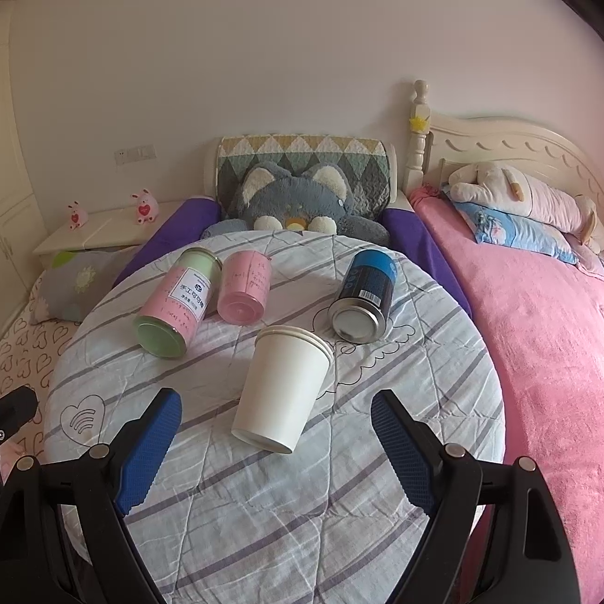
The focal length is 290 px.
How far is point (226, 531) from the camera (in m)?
0.18
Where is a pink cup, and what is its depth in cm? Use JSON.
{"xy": [245, 291], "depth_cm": 30.8}
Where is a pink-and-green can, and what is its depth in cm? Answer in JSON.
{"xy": [177, 304], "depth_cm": 28.5}
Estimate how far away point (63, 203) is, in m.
1.34
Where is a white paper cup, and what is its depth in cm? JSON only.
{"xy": [285, 384], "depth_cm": 21.7}
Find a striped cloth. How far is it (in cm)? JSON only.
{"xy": [280, 501], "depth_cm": 19.5}
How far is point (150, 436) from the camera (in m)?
0.08
